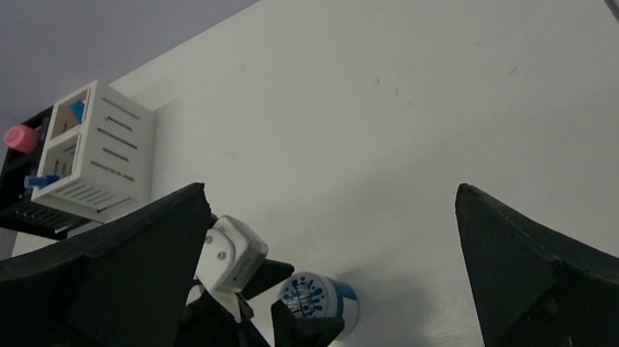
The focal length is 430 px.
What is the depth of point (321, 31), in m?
0.70
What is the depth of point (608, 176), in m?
0.42
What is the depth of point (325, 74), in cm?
65.7
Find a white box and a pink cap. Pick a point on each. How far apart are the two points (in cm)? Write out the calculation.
White box: at (101, 156), depth ≈ 66.6 cm
Pink cap: at (21, 137), depth ≈ 71.1 cm
Difference in the image plane ≈ 16.5 cm
Depth difference = 71.1 − 66.6 = 4.5 cm
Straight-line distance = √(difference in the image plane² + depth difference²) = √(16.5² + 4.5²) = 17.1 cm
